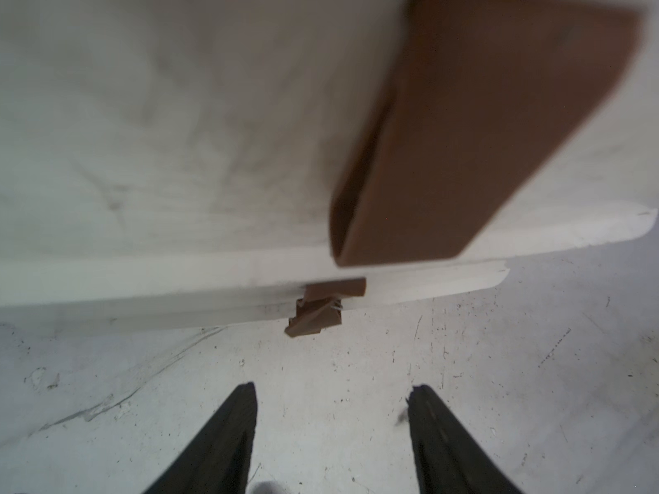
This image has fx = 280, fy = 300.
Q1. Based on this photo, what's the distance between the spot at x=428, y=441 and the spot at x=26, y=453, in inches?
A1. They're about 9.5 inches apart.

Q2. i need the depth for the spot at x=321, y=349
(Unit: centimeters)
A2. Approximately 21.9 centimeters.

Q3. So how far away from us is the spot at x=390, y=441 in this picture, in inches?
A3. It's about 8.3 inches away.

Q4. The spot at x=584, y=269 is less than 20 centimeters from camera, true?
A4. nope

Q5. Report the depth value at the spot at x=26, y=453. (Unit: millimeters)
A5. Roughly 174 millimeters.

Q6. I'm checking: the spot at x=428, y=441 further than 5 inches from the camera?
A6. nope

